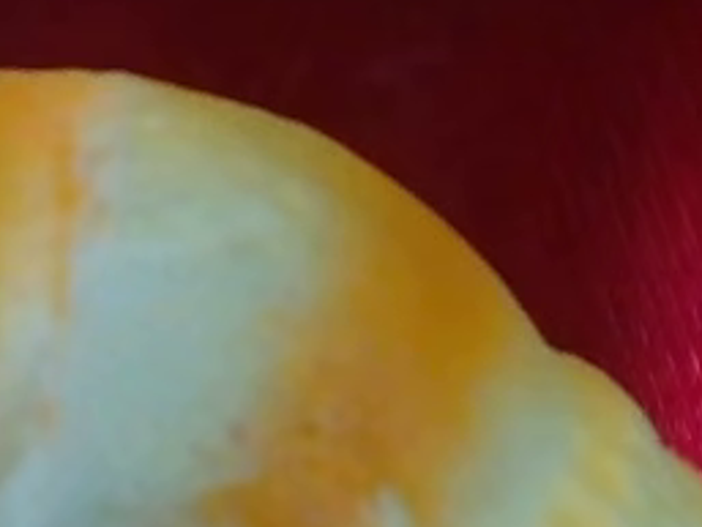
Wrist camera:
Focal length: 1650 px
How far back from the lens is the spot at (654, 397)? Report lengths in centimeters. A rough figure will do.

Around 19 centimeters.

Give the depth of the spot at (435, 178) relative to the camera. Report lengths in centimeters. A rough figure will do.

Around 19 centimeters.

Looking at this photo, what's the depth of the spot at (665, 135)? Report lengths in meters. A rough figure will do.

Around 0.19 meters.

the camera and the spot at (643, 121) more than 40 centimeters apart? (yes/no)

No.

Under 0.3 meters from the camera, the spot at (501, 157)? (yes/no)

Yes.

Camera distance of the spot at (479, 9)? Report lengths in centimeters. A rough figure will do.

Around 19 centimeters.

